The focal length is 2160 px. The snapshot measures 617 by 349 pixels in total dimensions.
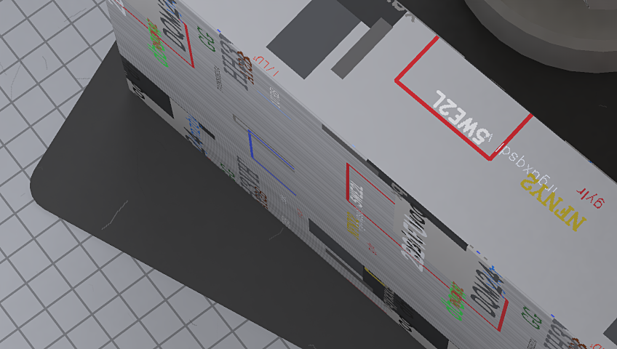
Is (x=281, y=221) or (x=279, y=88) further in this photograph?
(x=281, y=221)

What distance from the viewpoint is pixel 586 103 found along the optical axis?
1004mm

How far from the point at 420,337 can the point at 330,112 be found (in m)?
0.187

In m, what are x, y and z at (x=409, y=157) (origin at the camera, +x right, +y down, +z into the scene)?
(0.037, -0.006, 0.798)

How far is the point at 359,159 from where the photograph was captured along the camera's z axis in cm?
80.5

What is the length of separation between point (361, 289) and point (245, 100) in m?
0.145

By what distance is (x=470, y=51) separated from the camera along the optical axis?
101.3 centimetres

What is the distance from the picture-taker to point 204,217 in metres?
0.990

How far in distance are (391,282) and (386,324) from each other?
0.057 metres

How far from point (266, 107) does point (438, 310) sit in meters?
0.118

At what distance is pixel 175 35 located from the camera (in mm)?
866

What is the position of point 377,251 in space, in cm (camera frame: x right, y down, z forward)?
(2.9, 3.2, 89.5)

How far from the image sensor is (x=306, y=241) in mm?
980

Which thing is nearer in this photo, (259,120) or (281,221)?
(259,120)

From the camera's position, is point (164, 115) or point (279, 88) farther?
point (164, 115)

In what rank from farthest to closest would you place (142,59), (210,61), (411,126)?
(142,59), (210,61), (411,126)

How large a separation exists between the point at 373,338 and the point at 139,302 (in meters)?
0.107

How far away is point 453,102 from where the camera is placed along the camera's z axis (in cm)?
80.5

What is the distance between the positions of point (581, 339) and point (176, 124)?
0.282m

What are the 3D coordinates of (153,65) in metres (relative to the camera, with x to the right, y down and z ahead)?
(-0.067, -0.047, 0.935)

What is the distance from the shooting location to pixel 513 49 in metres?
1.009

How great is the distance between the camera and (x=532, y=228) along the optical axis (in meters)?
0.789

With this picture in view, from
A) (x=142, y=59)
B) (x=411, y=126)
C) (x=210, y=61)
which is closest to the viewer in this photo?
(x=411, y=126)
